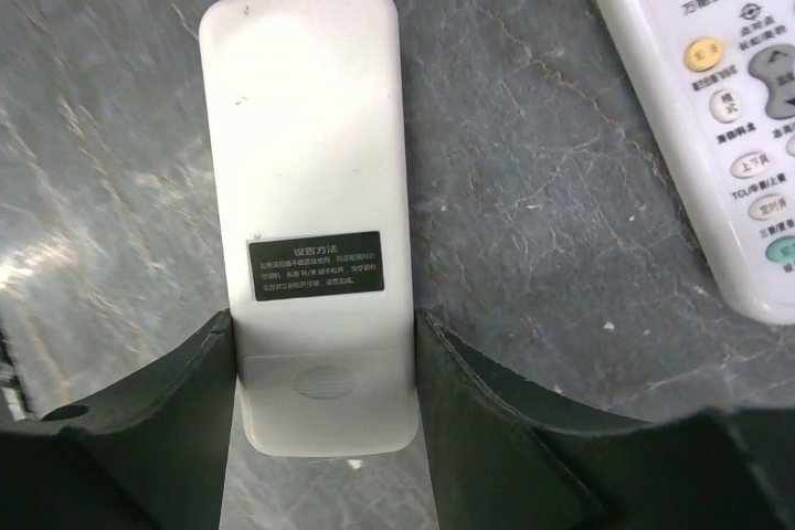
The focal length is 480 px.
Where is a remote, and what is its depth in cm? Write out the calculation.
Pixel: (300, 55)
Edge pixels: (221, 231), (407, 221)
Span in pixels = sqrt((407 - 221)**2 + (231 - 221)**2) = 186 px
Real span ~ 5.2 cm
Distance = focal length * real span / span in pixels = 480 * 5.2 / 186 = 13.4 cm
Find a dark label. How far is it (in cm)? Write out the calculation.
Pixel: (322, 265)
Edge pixels: (251, 271), (381, 260)
Span in pixels = sqrt((381 - 251)**2 + (271 - 260)**2) = 130 px
Real span ~ 3.7 cm
Distance = focal length * real span / span in pixels = 480 * 3.7 / 130 = 13.7 cm
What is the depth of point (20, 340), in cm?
19.4
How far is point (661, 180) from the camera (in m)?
0.142
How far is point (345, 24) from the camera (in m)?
0.124
